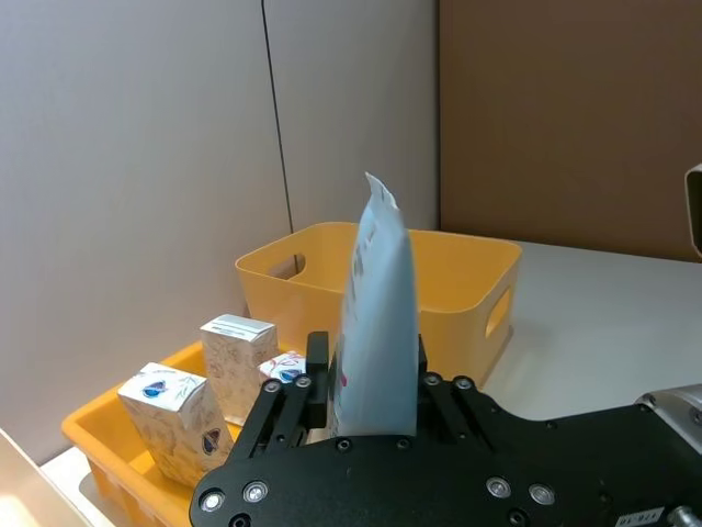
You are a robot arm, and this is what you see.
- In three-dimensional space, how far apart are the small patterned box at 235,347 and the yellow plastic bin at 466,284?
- About 31.5 centimetres
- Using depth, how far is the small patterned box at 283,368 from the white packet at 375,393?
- About 22.1 centimetres
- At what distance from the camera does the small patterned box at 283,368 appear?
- About 32.4 centimetres
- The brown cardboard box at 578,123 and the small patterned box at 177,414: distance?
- About 78.1 centimetres
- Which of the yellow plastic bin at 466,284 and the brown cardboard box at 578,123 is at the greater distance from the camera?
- The brown cardboard box
